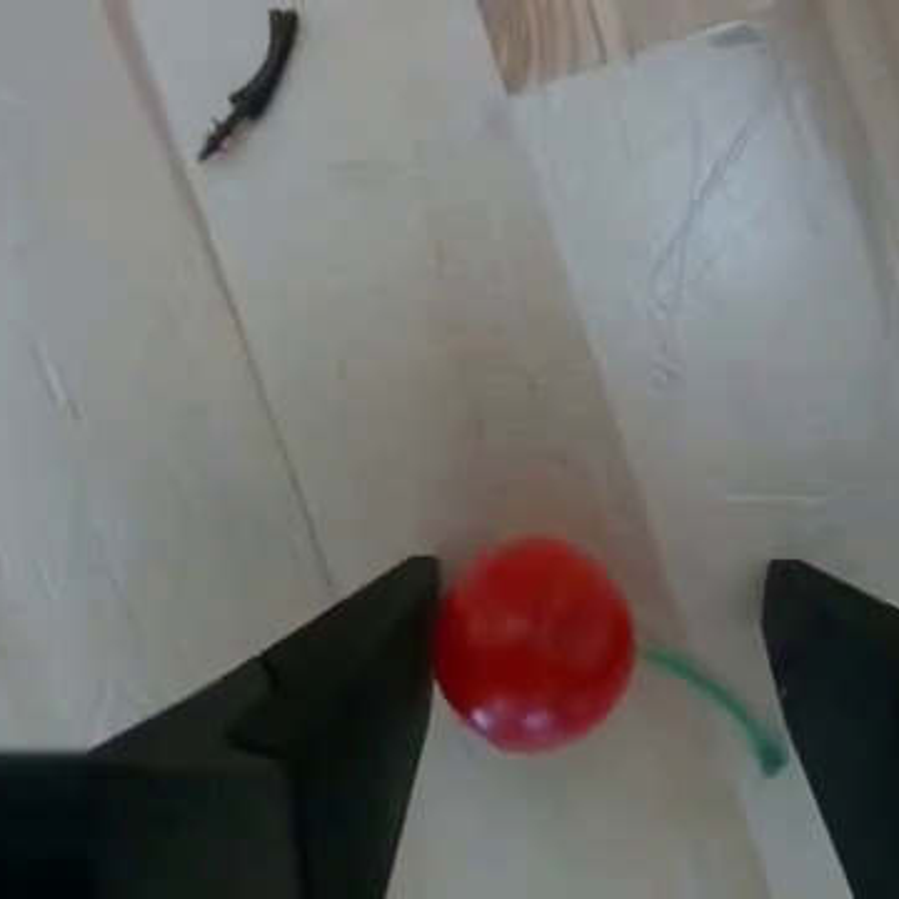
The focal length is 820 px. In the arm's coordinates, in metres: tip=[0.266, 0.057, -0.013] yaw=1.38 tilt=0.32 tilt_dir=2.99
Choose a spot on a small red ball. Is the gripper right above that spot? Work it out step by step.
Small red ball: at (535, 650)
Spot straight below the gripper: (607, 589)
Error right in the image: about -0.009 m
Error up in the image: about -0.004 m
Image right, in the arm's axes = (cos(yaw), sin(yaw)) = (cos(1.38), sin(1.38)) = (0.190, 0.982)
Image up, in the arm's axes = (-sin(yaw), cos(yaw)) = (-0.982, 0.190)
Move = error right * image right + error up * image up = -0.009 * (0.190, 0.982) + (-0.004) * (-0.982, 0.190) = (0.002, -0.010) m
Goal = tip + move = (0.266, 0.057) + (0.002, -0.010) = (0.268, 0.047) m
Length of the move = sqrt(0.002^2 + (-0.010)^2) = 0.010 m
Lined up (within 0.02 m)? 0.010 < 0.02, so yes
